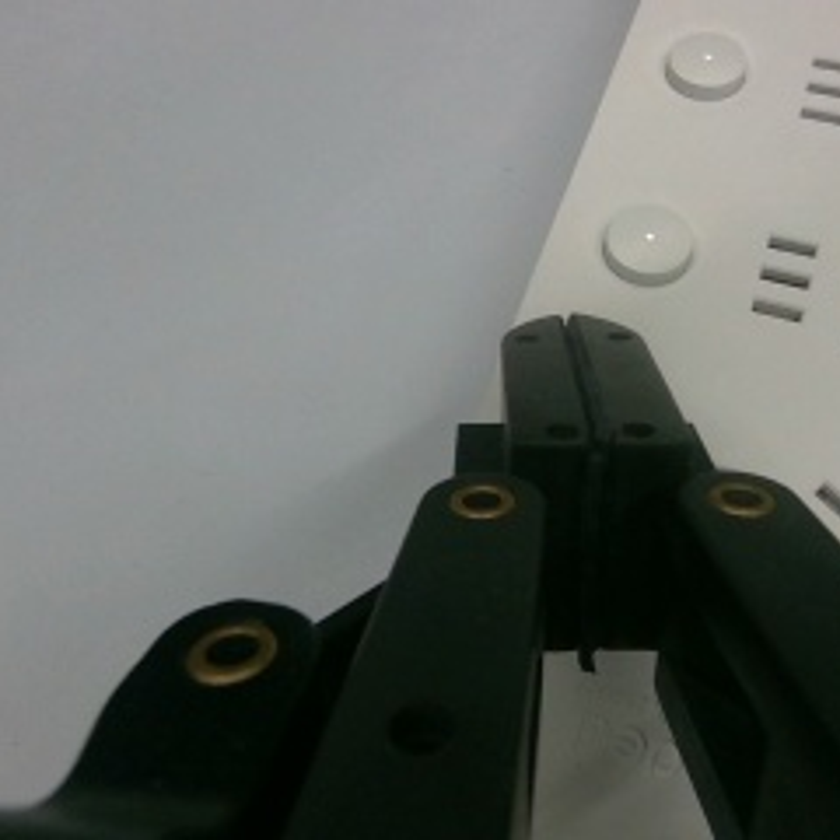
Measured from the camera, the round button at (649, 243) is 13.0 cm away.
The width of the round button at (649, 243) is 1.6 cm.
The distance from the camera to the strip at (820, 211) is 13.1 cm.
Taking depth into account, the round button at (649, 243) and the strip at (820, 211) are 3.0 cm apart.
